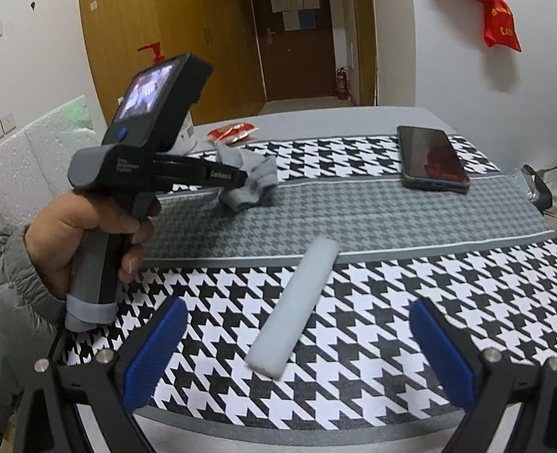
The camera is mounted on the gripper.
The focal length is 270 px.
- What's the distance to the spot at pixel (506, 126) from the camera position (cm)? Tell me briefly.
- Close to 102.3 cm.
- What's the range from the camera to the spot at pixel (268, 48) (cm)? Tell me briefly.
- About 314.2 cm.
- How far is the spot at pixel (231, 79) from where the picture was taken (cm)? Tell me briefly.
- I'd say 222.2 cm.
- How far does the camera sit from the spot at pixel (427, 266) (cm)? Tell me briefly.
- Maybe 17.3 cm.
